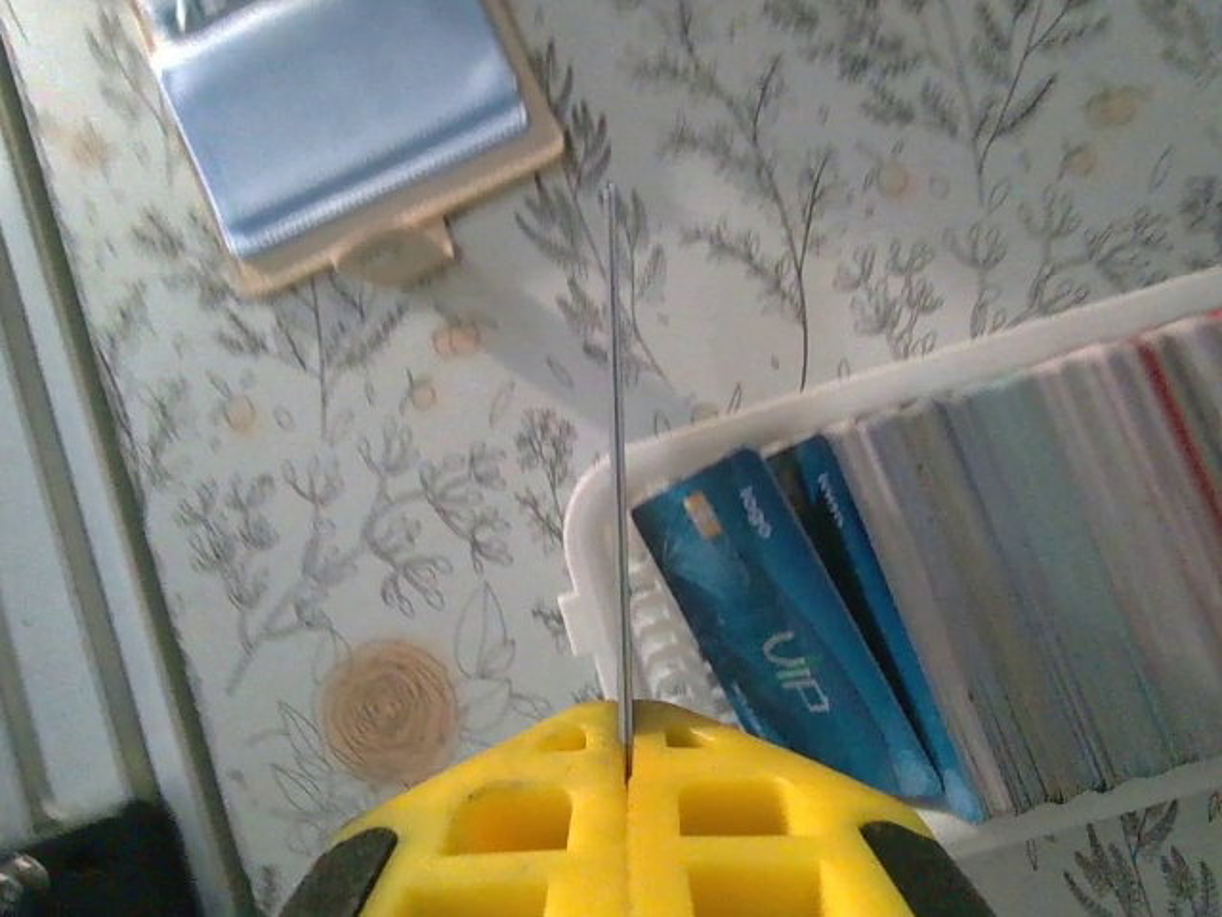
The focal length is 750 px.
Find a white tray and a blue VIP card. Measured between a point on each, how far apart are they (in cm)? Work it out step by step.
White tray: at (659, 459), depth ≈ 17.0 cm
Blue VIP card: at (825, 507), depth ≈ 15.8 cm
Difference across the image ≈ 3.6 cm
Depth difference = 17.0 − 15.8 = 1.2 cm
Total distance = √(difference across the image² + depth difference²) = √(3.6² + 1.2²) = 3.8 cm
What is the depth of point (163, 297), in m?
0.221
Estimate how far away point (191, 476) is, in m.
0.216
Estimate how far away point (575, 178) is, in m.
0.220
